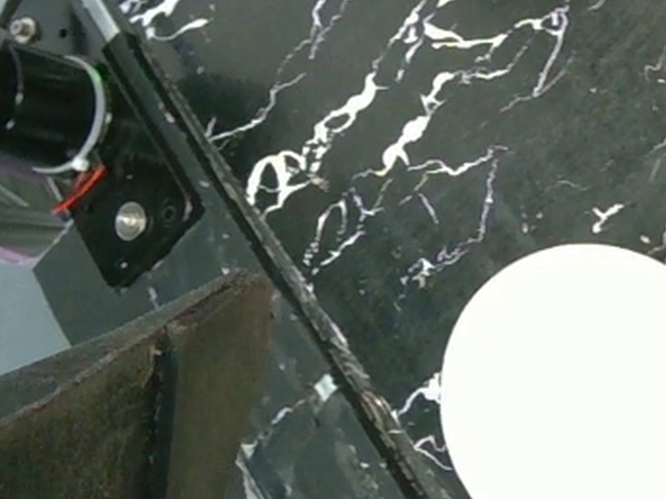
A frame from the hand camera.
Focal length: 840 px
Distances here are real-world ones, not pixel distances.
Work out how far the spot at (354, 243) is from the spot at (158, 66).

~16.5 centimeters

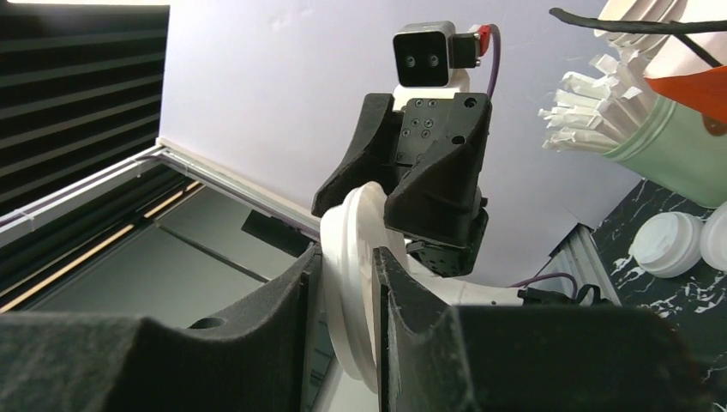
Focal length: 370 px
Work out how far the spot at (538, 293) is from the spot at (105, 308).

~313.2 centimeters

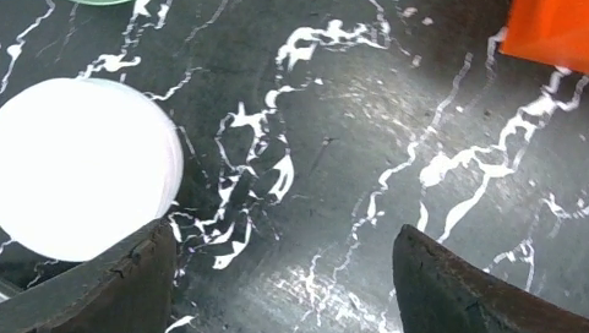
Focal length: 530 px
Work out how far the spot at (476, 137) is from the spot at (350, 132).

~7.4 centimeters

